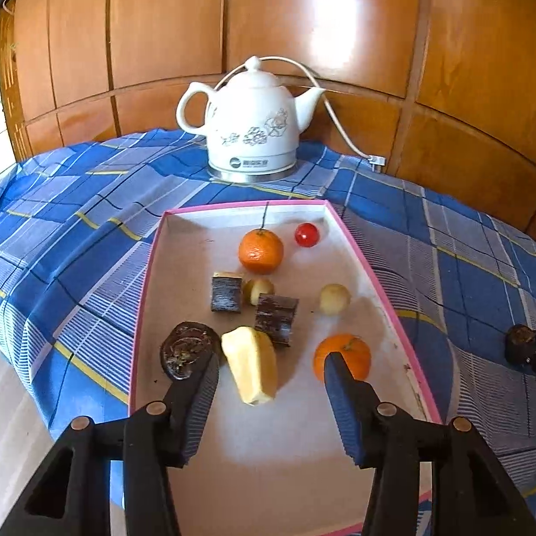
Report the depth value at the white kettle. Tell me briefly.
Around 317 mm.
Would you mind estimating how wide the yellow slice is? Tell me briefly.
Close to 29 mm.
Next: the small red fruit seen at (306, 234) or the yellow slice, which is closer to the camera? Answer in a sentence.
The yellow slice is closest.
